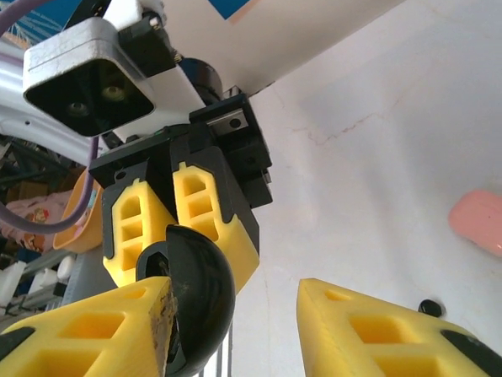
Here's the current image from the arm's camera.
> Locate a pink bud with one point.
x=478, y=218
